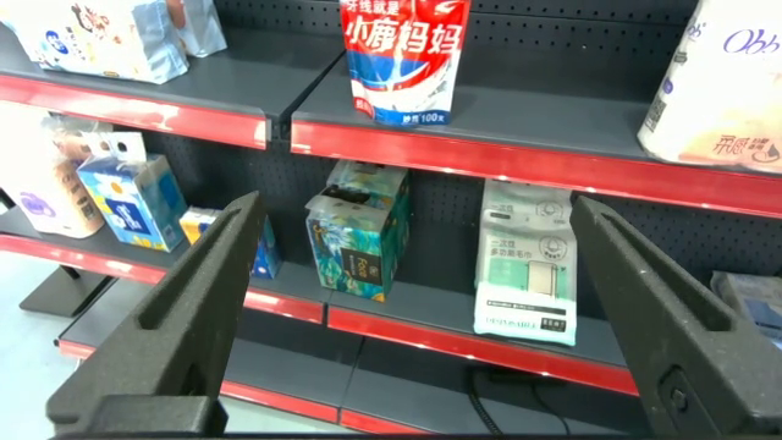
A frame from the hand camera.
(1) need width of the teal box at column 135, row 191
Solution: Around 0.147 metres
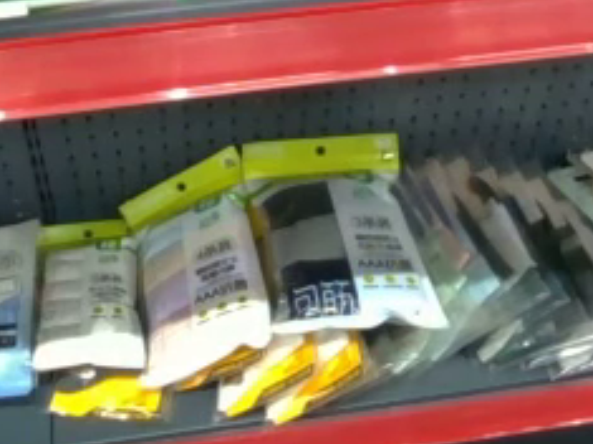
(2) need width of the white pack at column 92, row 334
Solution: Around 0.085 metres
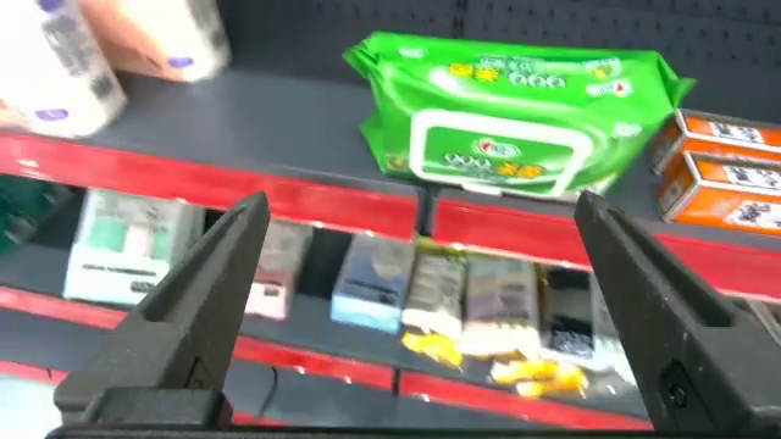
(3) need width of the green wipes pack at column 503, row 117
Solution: Around 0.104 metres
